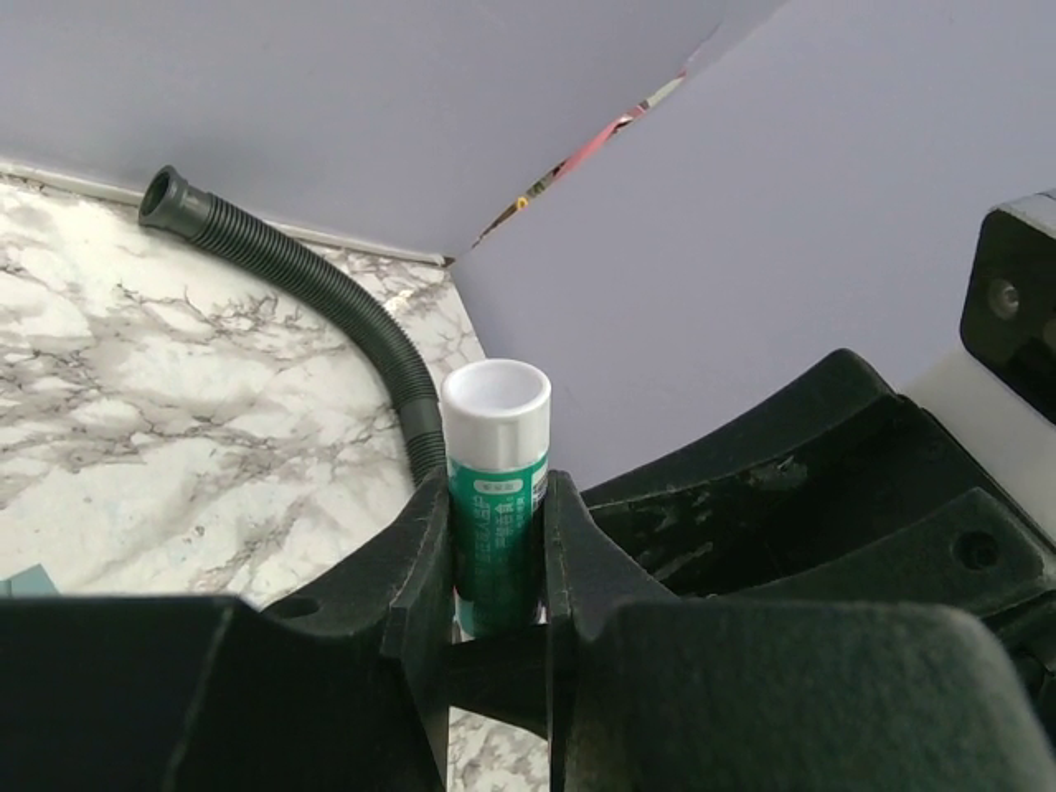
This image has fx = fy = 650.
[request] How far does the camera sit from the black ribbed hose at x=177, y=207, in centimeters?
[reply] 53.5
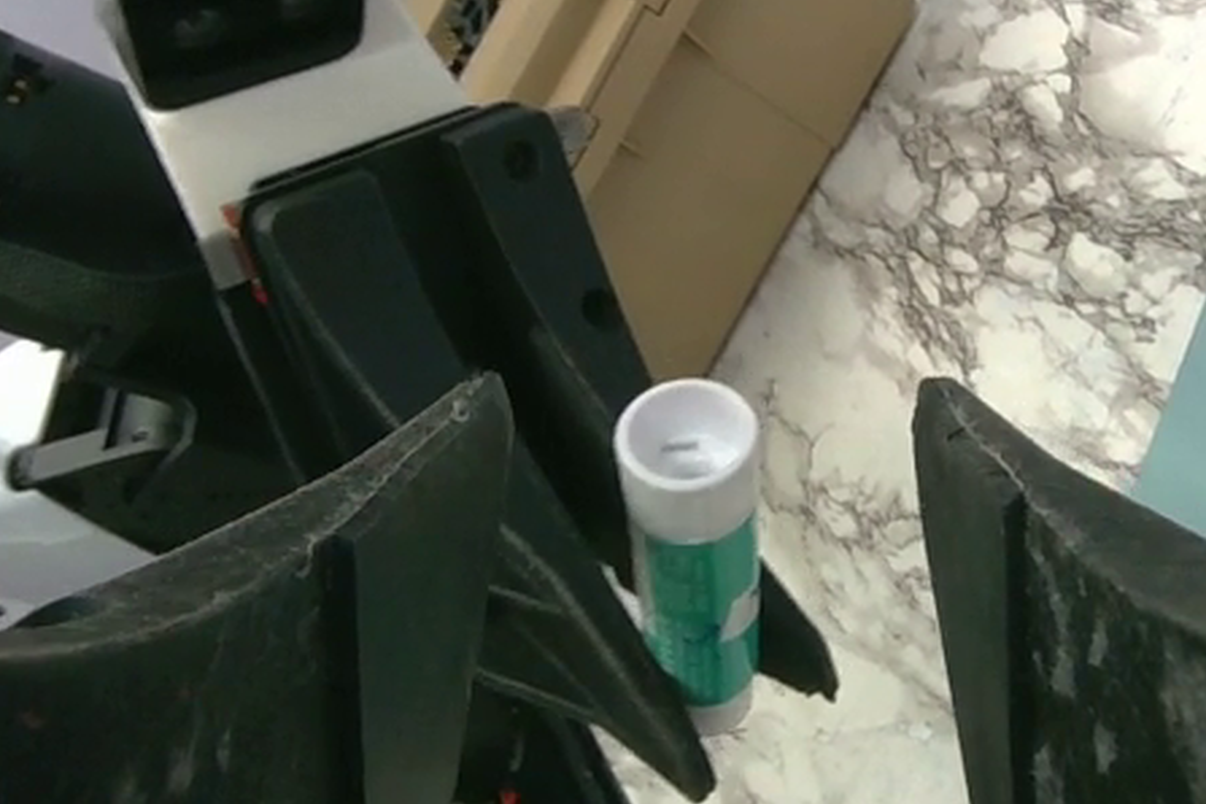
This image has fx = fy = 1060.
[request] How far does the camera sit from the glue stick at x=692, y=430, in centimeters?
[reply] 14.4
